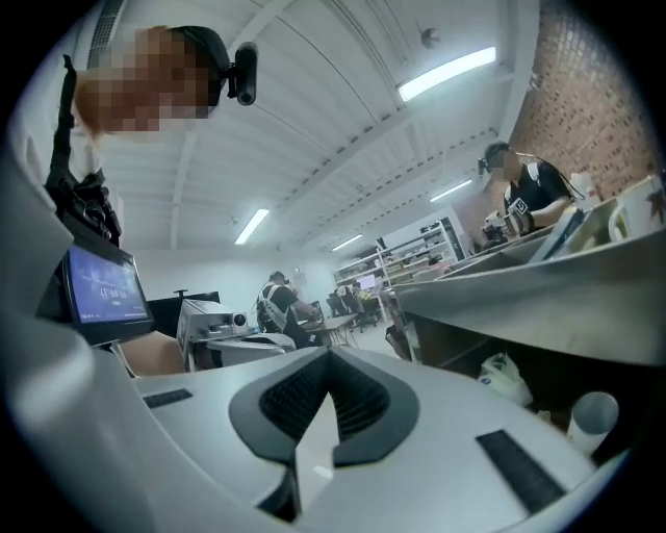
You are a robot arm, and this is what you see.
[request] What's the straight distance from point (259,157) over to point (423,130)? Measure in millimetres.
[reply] 2226 millimetres
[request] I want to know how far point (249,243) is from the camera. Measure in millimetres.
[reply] 3470 millimetres
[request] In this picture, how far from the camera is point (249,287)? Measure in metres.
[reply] 3.264 metres
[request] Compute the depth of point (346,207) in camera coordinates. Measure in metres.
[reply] 3.362 metres
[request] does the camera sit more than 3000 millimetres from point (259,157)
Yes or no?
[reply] no
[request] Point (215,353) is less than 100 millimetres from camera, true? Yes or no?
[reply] no
